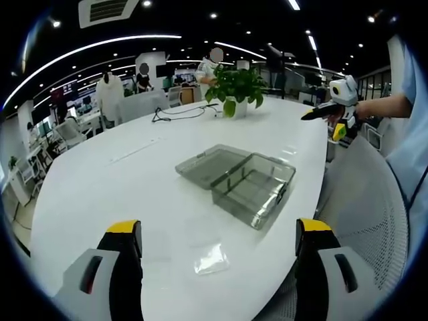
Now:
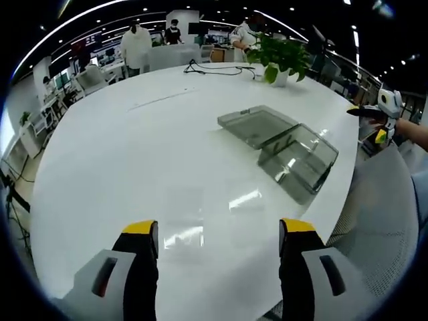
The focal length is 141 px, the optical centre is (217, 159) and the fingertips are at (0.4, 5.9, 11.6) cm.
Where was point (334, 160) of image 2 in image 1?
[289, 178]
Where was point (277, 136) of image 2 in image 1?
[228, 173]
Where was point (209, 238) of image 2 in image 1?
[176, 272]
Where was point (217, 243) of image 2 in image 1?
[182, 275]
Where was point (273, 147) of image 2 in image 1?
[226, 184]
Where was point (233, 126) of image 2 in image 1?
[190, 171]
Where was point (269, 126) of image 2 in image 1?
[225, 164]
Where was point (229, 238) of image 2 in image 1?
[192, 270]
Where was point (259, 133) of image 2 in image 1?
[211, 174]
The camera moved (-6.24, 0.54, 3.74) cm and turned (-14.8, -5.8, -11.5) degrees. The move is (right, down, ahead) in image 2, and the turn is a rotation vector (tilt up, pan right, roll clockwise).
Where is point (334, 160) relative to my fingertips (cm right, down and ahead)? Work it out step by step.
In image 1: (289, 178)
Lens distortion: too large to triangulate
Depth ≈ 20.9 cm
Right of the camera ≈ 23.1 cm
Down from the camera ≈ 0.1 cm
From the fingertips = (right, down, depth) - fingertips = (23.1, 0.1, 20.9) - (0.4, 5.9, 11.6) = (22.7, -5.8, 9.3) cm
Is that point where the fingertips would close? no
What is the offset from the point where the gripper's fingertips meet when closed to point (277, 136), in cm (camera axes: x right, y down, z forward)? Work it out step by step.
In image 1: (228, 173)
Lens distortion: too large to triangulate
Depth ≈ 25.0 cm
Right of the camera ≈ 11.5 cm
Down from the camera ≈ -4.4 cm
From the fingertips = (right, down, depth) - fingertips = (11.5, -4.4, 25.0) - (0.4, 5.9, 11.6) = (11.1, -10.3, 13.4) cm
Is that point where the fingertips would close? no
